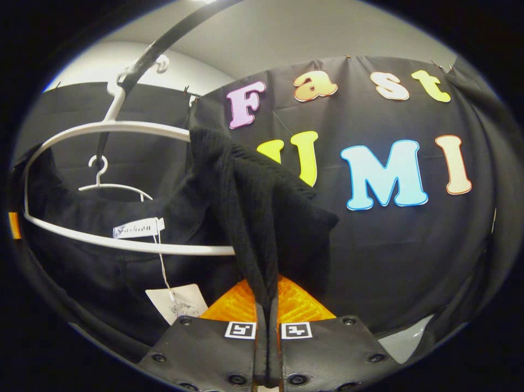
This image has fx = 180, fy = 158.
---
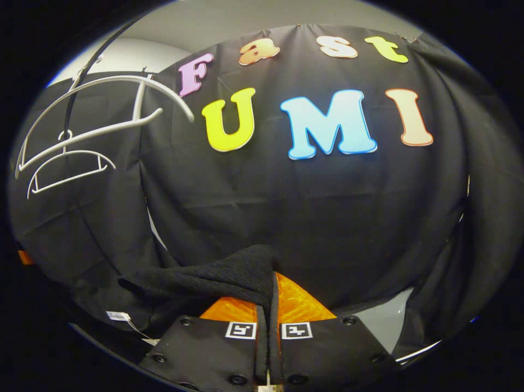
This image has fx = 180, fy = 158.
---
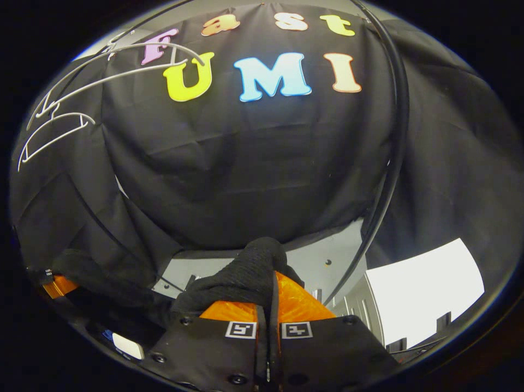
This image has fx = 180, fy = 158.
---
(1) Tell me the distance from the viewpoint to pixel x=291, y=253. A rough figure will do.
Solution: 119 cm
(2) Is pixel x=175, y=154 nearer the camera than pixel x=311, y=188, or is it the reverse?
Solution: Pixel x=175, y=154
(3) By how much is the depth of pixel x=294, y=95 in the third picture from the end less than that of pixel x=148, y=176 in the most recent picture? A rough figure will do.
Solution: 13 cm
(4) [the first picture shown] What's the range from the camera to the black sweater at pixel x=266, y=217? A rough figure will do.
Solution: 11 cm
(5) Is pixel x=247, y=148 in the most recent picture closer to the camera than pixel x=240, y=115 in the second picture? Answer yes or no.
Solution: No
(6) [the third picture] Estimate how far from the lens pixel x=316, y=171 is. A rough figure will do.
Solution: 92 cm
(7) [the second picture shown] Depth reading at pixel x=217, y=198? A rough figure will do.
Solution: 80 cm
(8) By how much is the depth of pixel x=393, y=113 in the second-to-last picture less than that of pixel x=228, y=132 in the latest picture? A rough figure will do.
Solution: 34 cm
